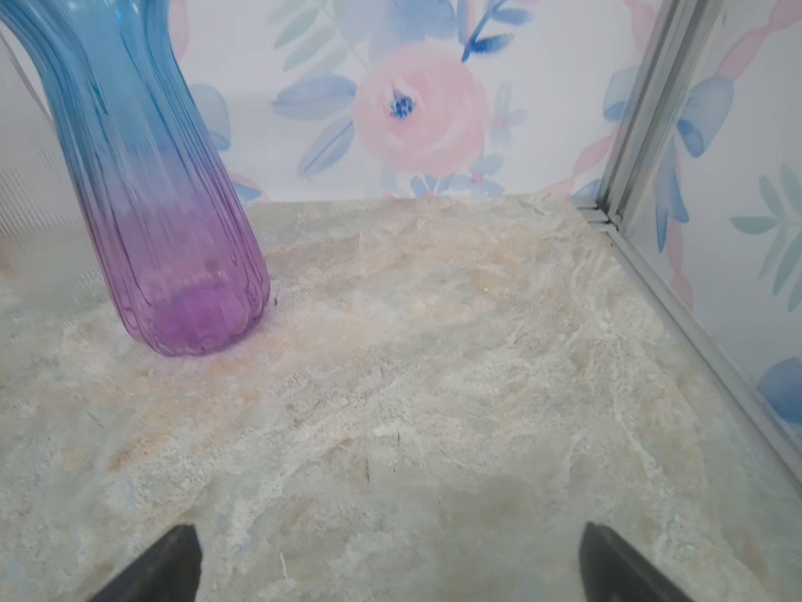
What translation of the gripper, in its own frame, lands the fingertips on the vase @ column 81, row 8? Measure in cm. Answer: 13.1cm to the left, then 12.0cm up, then 15.4cm forward
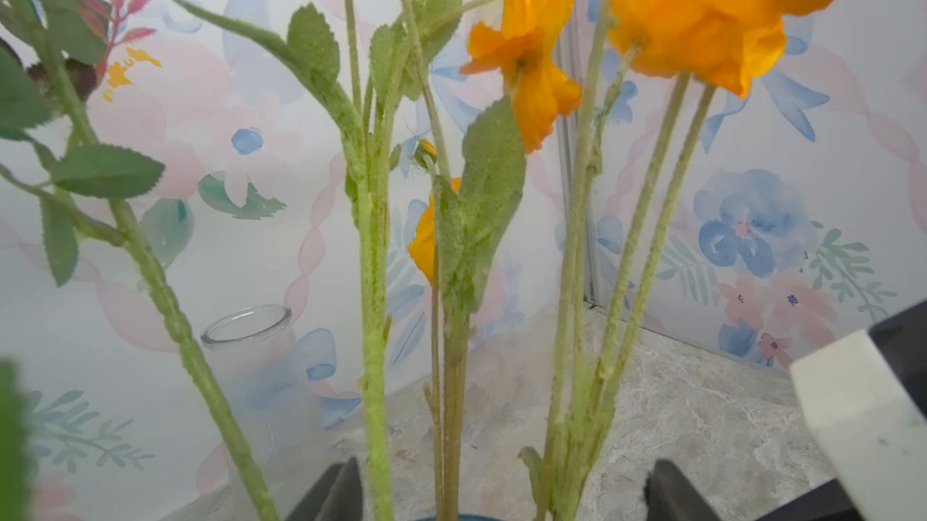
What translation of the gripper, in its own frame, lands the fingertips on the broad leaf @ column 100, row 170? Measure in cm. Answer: 11.4cm to the left, then 3.3cm up, then 7.0cm forward
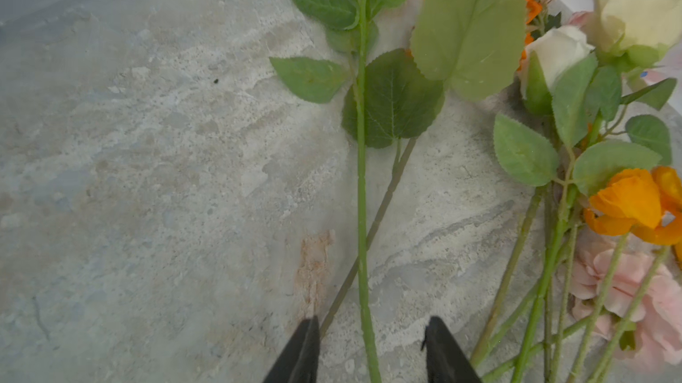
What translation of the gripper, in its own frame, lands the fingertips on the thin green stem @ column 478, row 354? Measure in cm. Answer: 6.6cm to the right, then 9.2cm down, then 5.2cm forward
